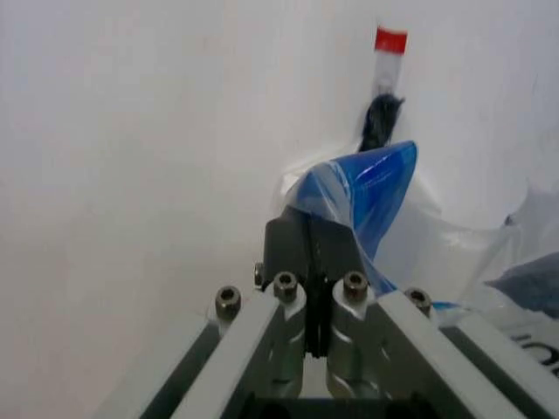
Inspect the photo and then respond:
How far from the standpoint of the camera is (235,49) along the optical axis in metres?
0.414

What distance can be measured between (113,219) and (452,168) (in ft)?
1.904

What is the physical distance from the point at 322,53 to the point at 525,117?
36.7 cm

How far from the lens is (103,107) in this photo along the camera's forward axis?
415 mm

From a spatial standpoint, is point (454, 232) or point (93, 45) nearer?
point (93, 45)

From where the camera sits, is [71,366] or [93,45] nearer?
[93,45]

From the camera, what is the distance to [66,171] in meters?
0.433

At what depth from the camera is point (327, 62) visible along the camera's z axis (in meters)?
0.431

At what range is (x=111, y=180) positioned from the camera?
1.451 ft

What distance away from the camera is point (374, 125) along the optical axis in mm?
437

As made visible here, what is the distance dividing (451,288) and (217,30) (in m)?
0.541

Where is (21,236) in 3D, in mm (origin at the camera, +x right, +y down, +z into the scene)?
(-412, 31, 452)

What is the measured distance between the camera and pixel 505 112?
18.76 inches

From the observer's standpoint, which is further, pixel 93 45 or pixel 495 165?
pixel 495 165

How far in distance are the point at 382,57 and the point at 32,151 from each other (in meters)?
0.542

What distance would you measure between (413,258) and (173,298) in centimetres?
43.6

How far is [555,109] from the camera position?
483 mm

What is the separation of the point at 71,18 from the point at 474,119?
62.9cm

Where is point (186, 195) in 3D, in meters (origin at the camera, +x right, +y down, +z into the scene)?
(-0.147, -0.019, 0.459)

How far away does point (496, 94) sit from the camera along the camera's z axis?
468mm

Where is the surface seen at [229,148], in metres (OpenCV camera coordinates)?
(-0.076, -0.074, 0.448)
